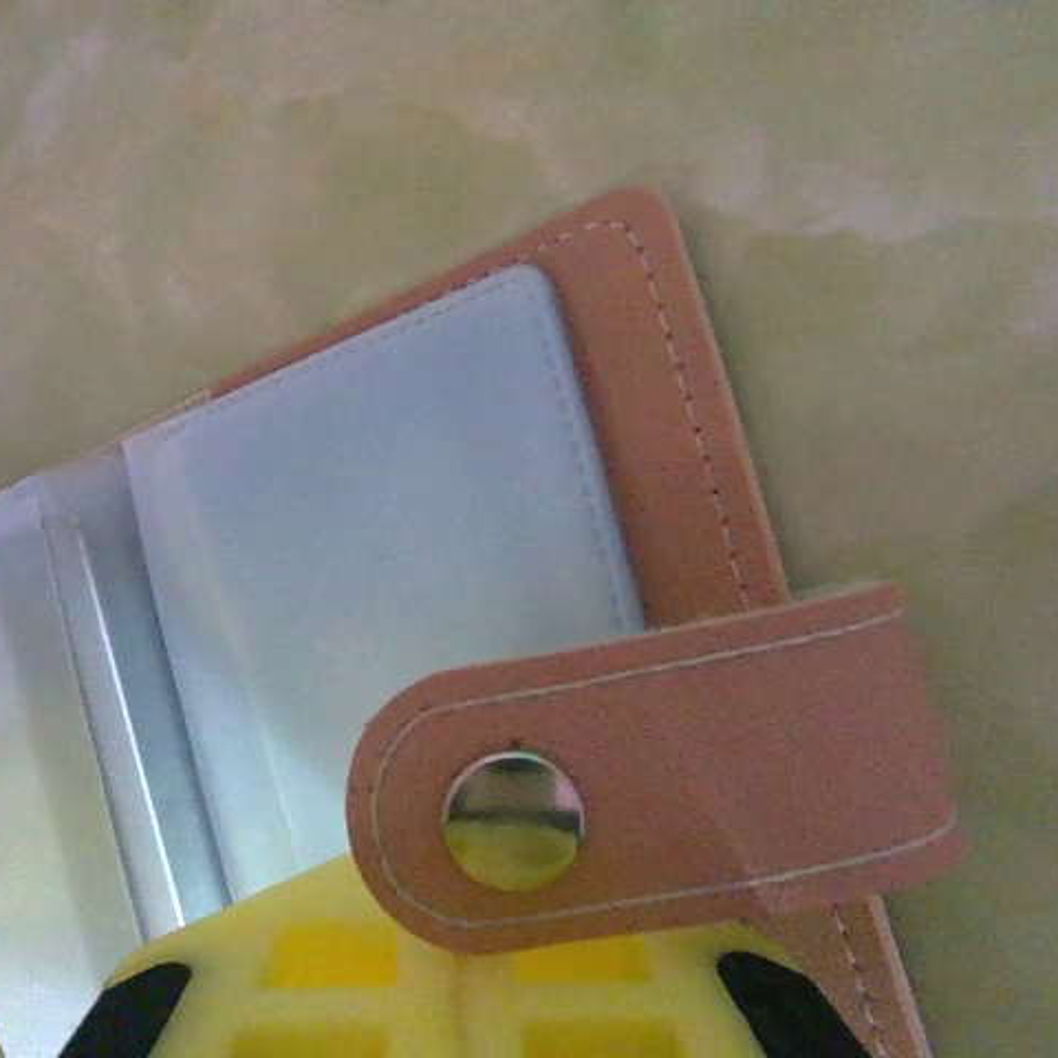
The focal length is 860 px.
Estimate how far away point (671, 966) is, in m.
0.062
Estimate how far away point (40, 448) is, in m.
0.132
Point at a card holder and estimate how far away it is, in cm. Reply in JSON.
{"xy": [391, 508], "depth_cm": 9.0}
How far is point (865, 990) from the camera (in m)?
0.075
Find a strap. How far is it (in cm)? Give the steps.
Location: (675, 752)
Edges: (354, 847), (937, 730)
Size in the image = √((937 − 354)² + (847 − 730)²) = 595 px
Physical size ≈ 4.0 cm
Depth = focal length × physical size / size in the image = 860 × 4.0 / 595 = 5.8 cm
